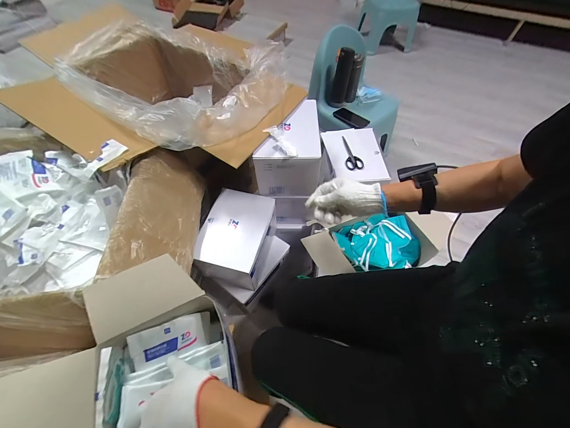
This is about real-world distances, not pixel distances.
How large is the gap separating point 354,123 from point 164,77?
0.91 m

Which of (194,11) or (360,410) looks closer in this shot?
(360,410)

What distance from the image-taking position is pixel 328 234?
2.357 ft

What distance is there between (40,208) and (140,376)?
0.46 m

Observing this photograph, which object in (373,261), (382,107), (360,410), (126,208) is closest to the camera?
(360,410)

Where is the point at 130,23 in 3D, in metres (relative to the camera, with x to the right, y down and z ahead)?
(-0.609, -0.748, 0.950)

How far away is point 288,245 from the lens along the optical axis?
92.3cm

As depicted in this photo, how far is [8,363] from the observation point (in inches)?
19.01

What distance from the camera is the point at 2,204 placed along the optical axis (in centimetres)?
54.2

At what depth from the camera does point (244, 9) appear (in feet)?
6.88

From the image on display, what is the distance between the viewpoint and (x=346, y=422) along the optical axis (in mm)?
403

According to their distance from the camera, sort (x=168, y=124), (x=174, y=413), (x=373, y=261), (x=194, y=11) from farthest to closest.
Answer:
(x=194, y=11) → (x=373, y=261) → (x=168, y=124) → (x=174, y=413)

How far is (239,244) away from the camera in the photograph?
0.73m

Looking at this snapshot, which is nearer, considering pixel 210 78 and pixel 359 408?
pixel 359 408

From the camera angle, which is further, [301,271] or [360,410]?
[301,271]

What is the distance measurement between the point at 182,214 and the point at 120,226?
6.62 inches

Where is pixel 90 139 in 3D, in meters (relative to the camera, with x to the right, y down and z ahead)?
(-0.550, -0.210, 0.684)

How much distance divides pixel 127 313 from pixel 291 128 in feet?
2.08

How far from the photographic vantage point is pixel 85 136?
2.266 feet

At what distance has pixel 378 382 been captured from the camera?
17.08 inches

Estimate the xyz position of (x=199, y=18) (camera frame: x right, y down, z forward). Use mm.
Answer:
(-743, -1695, 2103)

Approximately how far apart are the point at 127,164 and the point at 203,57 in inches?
24.51

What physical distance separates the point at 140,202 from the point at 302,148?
1.458 feet
